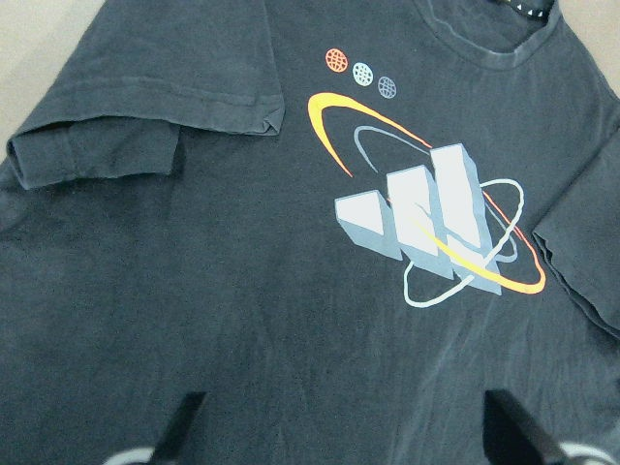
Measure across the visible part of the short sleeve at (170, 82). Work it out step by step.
Physical size ≈ 13.3 cm
Edges: (44, 97), (275, 71)
Size in the image = √((275 - 44)² + (97 - 71)²) = 232 px
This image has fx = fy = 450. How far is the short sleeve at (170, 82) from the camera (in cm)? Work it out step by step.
Distance from the camera = focal length · physical size / size in the image = 450 · 13.3 / 232 = 25.8 cm
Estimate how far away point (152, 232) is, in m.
0.244
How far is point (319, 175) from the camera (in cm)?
30.0
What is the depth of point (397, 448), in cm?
29.1
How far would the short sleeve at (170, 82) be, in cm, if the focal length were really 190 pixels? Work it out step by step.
Distance from the camera = focal length · physical size / size in the image = 190 · 13.3 / 232 = 10.9 cm
